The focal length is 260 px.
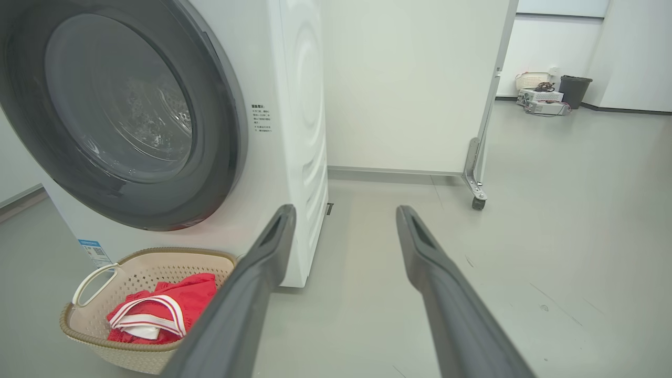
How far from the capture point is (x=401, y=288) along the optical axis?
665 mm

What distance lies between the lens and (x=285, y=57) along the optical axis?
41.4 cm

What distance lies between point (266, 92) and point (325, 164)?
0.52m

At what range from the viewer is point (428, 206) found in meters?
0.99

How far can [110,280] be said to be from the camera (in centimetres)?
53.5

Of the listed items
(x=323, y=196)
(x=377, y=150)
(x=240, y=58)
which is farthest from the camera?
(x=377, y=150)

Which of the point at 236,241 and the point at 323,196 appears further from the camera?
the point at 323,196

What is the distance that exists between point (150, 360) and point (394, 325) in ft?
1.55

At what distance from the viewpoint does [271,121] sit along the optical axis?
1.394 ft

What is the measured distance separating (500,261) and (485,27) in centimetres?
70.5

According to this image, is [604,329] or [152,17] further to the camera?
[604,329]

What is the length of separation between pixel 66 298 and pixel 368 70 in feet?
3.66

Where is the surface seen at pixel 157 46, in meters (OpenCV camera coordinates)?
(-0.262, -0.240, 0.367)

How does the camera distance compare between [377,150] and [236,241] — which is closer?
[236,241]

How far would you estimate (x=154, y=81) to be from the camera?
449 millimetres

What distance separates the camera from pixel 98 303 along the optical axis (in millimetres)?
502

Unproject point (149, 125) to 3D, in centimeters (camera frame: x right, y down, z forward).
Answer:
(-37.7, -17.1, 51.1)

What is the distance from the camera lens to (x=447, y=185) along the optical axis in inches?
44.87

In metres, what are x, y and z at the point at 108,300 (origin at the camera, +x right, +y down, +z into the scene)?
(-0.475, 0.189, 0.521)

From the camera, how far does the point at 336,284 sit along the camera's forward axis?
2.239 feet

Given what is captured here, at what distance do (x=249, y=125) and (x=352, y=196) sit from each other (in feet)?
2.26

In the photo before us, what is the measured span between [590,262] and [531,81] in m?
2.59

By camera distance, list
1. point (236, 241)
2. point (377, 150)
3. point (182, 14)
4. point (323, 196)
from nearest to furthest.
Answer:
point (182, 14) → point (236, 241) → point (323, 196) → point (377, 150)
